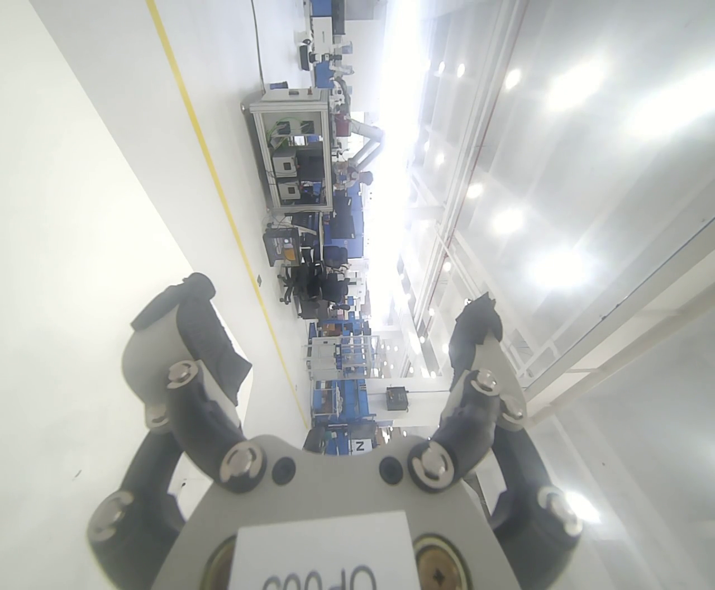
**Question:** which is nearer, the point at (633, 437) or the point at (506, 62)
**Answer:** the point at (633, 437)

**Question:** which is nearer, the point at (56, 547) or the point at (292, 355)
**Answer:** the point at (56, 547)

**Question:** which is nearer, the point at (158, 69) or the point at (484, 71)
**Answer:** the point at (158, 69)

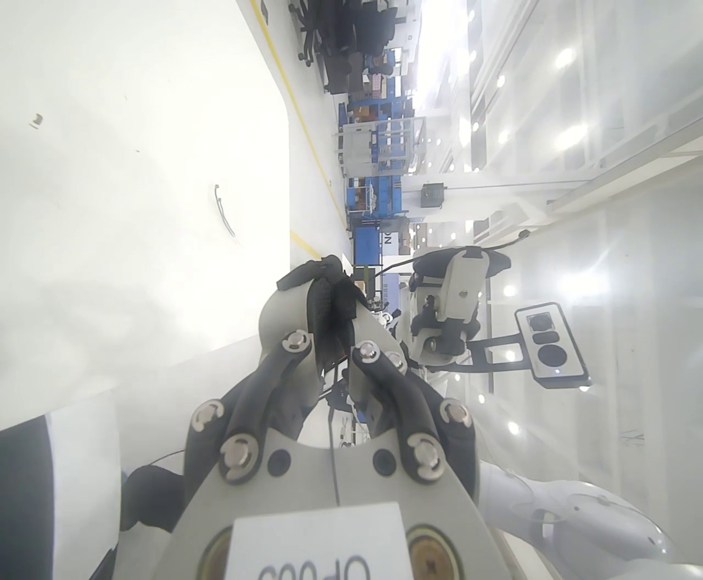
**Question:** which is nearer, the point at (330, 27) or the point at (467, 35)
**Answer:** the point at (330, 27)

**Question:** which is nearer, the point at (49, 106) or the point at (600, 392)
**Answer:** the point at (49, 106)

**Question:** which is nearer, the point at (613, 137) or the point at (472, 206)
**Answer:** the point at (613, 137)

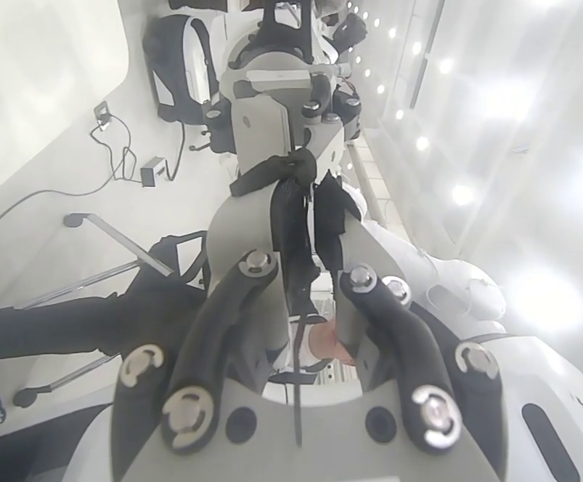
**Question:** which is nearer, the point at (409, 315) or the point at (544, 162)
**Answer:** the point at (409, 315)

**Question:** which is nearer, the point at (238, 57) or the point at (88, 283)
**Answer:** the point at (238, 57)

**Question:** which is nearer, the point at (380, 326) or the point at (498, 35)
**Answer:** the point at (380, 326)

